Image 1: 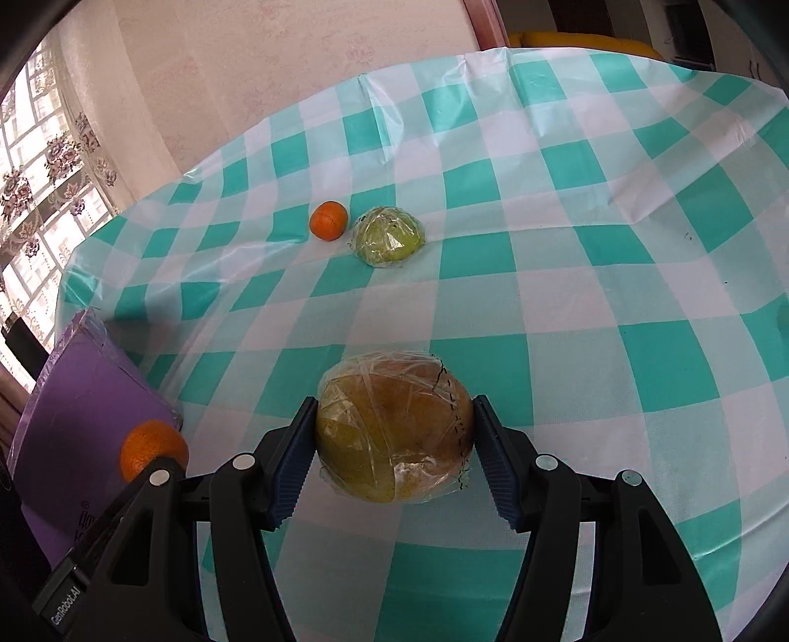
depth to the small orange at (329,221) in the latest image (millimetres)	301
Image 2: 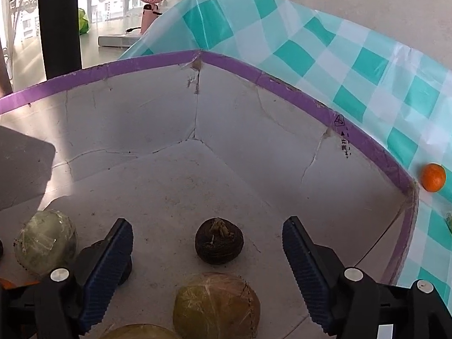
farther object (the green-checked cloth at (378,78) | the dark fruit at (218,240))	green-checked cloth
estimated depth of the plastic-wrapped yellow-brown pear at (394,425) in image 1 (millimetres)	92
